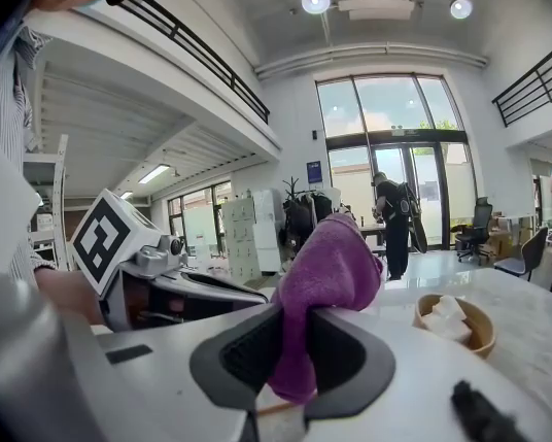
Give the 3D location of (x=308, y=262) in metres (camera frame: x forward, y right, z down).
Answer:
(0.104, 0.022, 0.029)

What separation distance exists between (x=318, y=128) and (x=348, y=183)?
1.433 metres

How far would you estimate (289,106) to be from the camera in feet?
10.990

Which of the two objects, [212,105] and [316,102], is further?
[316,102]

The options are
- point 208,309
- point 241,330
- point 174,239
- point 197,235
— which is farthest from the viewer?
point 197,235

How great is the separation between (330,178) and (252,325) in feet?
11.069

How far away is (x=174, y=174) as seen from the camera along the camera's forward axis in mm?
3155

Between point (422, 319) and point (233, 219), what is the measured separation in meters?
3.564

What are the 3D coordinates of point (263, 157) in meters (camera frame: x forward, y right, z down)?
(3.306, -0.300, -1.400)

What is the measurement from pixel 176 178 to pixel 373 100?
19.362 feet

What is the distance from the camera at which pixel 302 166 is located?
332.1cm

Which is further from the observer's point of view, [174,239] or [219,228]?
[219,228]

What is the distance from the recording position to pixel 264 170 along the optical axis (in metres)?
3.693

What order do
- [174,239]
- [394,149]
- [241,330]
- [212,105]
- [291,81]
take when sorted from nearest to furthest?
[241,330] < [174,239] < [212,105] < [394,149] < [291,81]

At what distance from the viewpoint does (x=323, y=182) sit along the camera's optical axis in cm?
314.9

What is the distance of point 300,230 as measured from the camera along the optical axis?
2.641 m

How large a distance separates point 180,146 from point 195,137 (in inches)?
18.06

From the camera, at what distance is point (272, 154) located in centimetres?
323.0

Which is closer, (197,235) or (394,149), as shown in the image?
(394,149)

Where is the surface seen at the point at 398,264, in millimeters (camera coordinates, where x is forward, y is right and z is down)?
(1402, 1368, 488)

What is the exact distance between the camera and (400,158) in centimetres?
273.1

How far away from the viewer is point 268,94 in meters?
3.530

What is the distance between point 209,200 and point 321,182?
342.0cm
